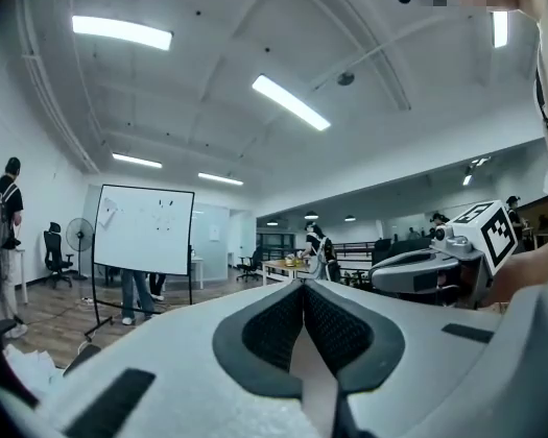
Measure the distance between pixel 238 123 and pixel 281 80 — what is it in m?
1.48

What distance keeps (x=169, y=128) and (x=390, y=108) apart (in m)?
4.95

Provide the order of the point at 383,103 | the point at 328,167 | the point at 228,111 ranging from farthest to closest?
the point at 328,167 → the point at 228,111 → the point at 383,103

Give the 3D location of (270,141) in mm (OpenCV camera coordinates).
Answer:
(-118, -2020, 3830)

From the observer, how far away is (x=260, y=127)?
10.940ft

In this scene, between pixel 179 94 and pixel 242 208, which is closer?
pixel 179 94

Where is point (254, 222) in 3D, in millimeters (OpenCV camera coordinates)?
(-691, 131, 5541)

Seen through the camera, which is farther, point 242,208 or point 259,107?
point 242,208

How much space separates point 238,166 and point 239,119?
1.84 m

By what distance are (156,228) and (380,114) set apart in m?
4.02

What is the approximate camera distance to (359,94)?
1.98 m

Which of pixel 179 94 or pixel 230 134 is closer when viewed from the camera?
pixel 179 94

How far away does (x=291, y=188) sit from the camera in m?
4.32

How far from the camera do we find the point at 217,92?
2341 millimetres

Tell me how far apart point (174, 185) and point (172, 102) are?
8.151 feet

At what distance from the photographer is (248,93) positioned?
2369mm

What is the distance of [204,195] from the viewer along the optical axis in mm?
4869

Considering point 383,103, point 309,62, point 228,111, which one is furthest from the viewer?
point 228,111

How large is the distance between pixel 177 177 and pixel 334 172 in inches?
176.75

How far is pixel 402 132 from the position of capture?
197.3 cm

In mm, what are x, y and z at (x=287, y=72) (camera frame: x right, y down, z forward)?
(139, -2293, 1877)

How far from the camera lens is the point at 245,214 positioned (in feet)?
18.96

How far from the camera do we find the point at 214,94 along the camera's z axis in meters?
2.38
